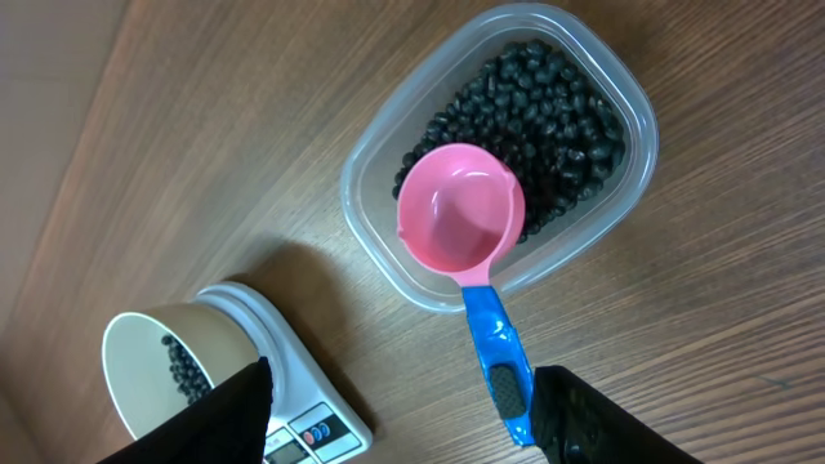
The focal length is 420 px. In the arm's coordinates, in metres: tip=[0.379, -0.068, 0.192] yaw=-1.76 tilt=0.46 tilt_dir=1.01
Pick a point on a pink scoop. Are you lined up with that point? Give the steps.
Pink scoop: at (462, 195)
Spot straight below the gripper: (533, 222)
Offset right in the picture: about -0.045 m
Offset up in the picture: about 0.012 m
Picture right, in the arm's axes = (cos(yaw), sin(yaw)) = (cos(-1.76), sin(-1.76)) = (-0.188, -0.982)
Picture up, in the arm's axes = (-sin(yaw), cos(yaw)) = (0.982, -0.188)
Move = offset right * picture right + offset up * picture up = -0.045 * (-0.188, -0.982) + 0.012 * (0.982, -0.188) = (0.020, 0.042) m
Target = tip + move = (0.379, -0.068) + (0.020, 0.042) = (0.399, -0.026) m
Length of the move = sqrt(0.020^2 + 0.042^2) = 0.047 m
Lined up (within 0.02 m)? 0.047 >= 0.02, so no
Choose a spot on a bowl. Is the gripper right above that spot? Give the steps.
Bowl: at (147, 400)
Spot straight below the gripper: (533, 222)
Offset right in the picture: about -0.351 m
Offset up in the picture: about -0.213 m
Picture right, in the arm's axes = (cos(yaw), sin(yaw)) = (cos(-1.76), sin(-1.76)) = (-0.188, -0.982)
Picture up, in the arm's axes = (-sin(yaw), cos(yaw)) = (0.982, -0.188)
Move = offset right * picture right + offset up * picture up = -0.351 * (-0.188, -0.982) + (-0.213) * (0.982, -0.188) = (-0.143, 0.385) m
Target = tip + move = (0.379, -0.068) + (-0.143, 0.385) = (0.236, 0.317) m
Length of the move = sqrt((-0.143)^2 + 0.385^2) = 0.411 m
Lined up (within 0.02 m)? 0.411 >= 0.02, so no
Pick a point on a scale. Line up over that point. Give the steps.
Scale: at (319, 433)
Spot straight below the gripper: (533, 222)
Offset right in the picture: about -0.185 m
Offset up in the picture: about -0.235 m
Picture right, in the arm's axes = (cos(yaw), sin(yaw)) = (cos(-1.76), sin(-1.76)) = (-0.188, -0.982)
Picture up, in the arm's axes = (-sin(yaw), cos(yaw)) = (0.982, -0.188)
Move = offset right * picture right + offset up * picture up = -0.185 * (-0.188, -0.982) + (-0.235) * (0.982, -0.188) = (-0.196, 0.226) m
Target = tip + move = (0.379, -0.068) + (-0.196, 0.226) = (0.183, 0.158) m
Length of the move = sqrt((-0.196)^2 + 0.226^2) = 0.299 m
Lined up before the move (within 0.02 m)? 0.299 >= 0.02, so no
